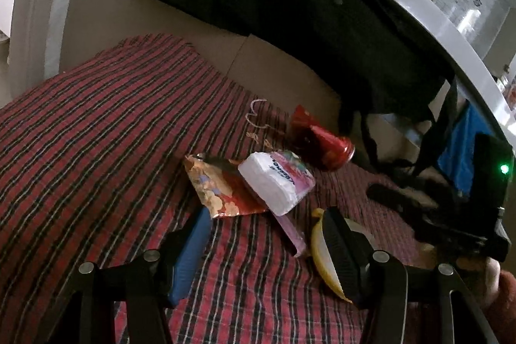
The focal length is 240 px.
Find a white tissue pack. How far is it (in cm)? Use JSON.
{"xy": [276, 182], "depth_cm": 18.6}
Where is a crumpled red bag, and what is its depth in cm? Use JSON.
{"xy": [322, 142], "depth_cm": 31.0}
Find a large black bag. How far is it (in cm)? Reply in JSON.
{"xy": [284, 12], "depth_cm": 33.5}
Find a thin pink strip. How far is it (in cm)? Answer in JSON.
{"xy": [291, 233], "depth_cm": 20.8}
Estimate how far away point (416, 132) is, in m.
0.428
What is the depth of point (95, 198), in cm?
14.5
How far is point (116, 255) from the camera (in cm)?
12.6
